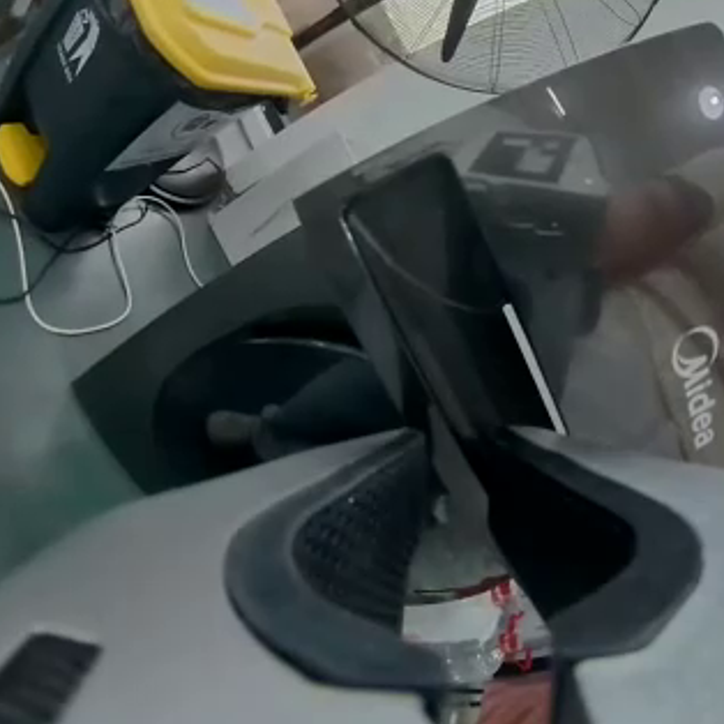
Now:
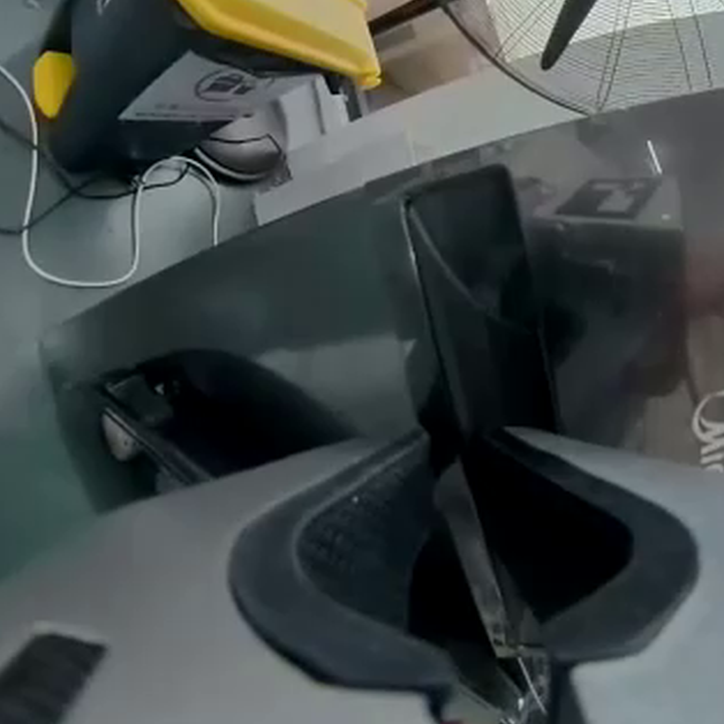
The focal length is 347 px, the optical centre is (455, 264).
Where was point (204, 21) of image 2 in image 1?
[196, 80]
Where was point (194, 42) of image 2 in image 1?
[186, 96]
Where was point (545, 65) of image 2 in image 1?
[445, 58]
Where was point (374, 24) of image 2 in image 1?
[296, 47]
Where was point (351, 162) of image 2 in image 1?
[294, 169]
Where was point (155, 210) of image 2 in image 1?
[131, 249]
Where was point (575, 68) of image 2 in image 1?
[468, 55]
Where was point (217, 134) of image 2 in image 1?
[172, 168]
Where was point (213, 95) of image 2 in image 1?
[183, 135]
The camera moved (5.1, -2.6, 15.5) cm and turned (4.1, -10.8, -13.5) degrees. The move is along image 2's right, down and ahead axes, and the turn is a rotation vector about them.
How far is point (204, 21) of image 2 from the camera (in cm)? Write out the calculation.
Same point in image 1: (196, 80)
Lens distortion: too large to triangulate
Depth ≈ 24.5 cm
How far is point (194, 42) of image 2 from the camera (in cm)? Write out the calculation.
Same point in image 1: (186, 96)
Lens distortion: too large to triangulate
Depth ≈ 26.3 cm
